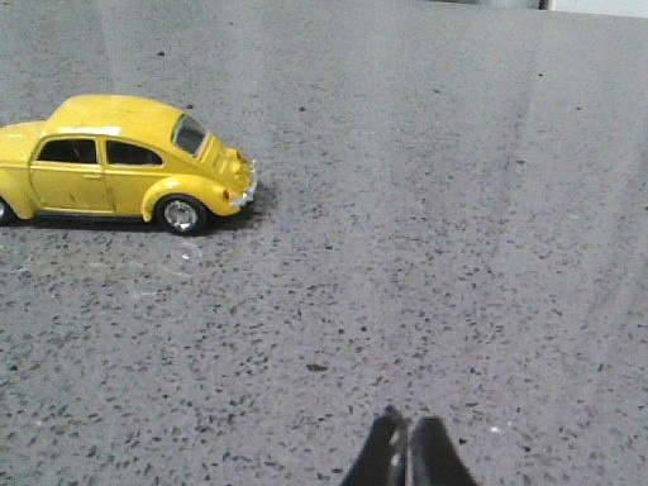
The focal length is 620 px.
- Find how much the yellow beetle is above or below the end effector axis, per the wrist camera. Give it in millimeters.
- up 38 millimetres
- The yellow beetle — how far ahead of the fingertips along the approach axis, in millimeters?
- 129 millimetres
- To get my fingers lined up with the yellow beetle, which way and how far do I move sideways, in millimeters?
- left 106 millimetres
